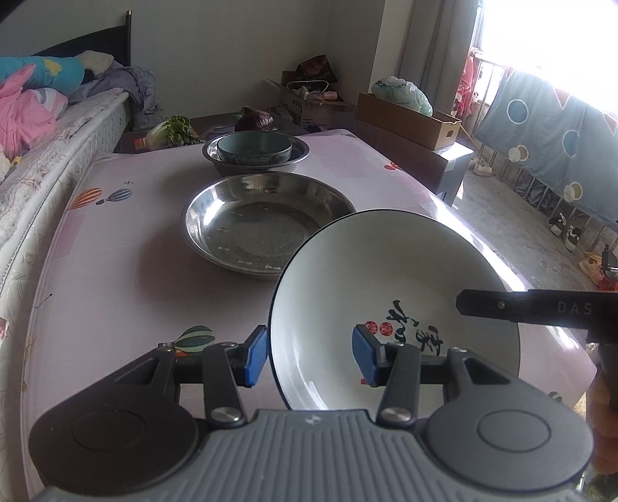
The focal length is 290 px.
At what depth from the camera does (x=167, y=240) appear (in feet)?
1.000

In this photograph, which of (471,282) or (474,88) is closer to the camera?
(471,282)

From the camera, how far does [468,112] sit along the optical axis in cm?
205.9

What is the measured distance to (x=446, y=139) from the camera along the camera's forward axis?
3.176ft

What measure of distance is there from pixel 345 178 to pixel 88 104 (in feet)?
3.569

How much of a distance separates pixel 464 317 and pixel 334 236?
0.364 ft

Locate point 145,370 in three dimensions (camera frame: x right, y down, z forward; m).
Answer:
(-0.053, 0.034, 0.076)

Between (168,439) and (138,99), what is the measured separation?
1.621m

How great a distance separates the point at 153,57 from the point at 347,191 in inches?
66.61

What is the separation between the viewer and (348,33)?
1.309 metres

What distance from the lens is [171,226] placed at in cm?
32.3

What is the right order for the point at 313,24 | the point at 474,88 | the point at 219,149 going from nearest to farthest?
the point at 219,149 < the point at 313,24 < the point at 474,88

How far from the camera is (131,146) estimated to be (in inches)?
24.69

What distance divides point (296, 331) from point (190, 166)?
40.5 cm

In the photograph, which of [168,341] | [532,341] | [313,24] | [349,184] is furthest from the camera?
[313,24]

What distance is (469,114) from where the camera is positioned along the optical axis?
2.061 meters

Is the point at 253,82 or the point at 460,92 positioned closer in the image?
the point at 253,82

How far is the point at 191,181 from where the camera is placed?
40.8cm

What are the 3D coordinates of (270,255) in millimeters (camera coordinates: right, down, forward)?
(-42, -8, 303)

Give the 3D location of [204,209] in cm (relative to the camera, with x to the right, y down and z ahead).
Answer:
(-12.5, -6.4, 32.0)

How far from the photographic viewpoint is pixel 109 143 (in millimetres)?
880

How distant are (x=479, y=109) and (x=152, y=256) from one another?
272.8 cm

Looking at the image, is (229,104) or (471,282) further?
(229,104)
